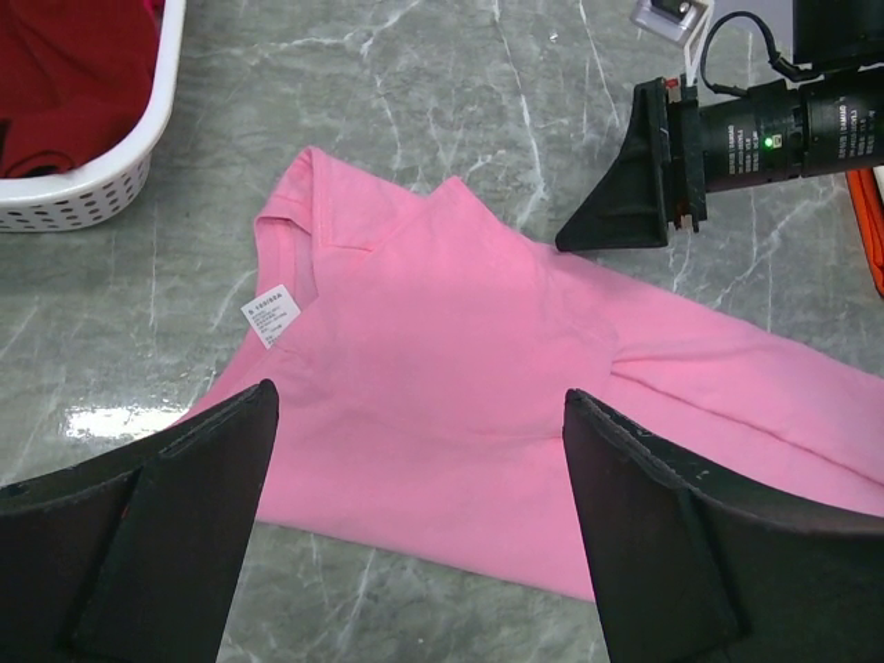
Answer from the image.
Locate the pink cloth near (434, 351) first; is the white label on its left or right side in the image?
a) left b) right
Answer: a) left
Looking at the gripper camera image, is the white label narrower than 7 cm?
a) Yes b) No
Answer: a) Yes
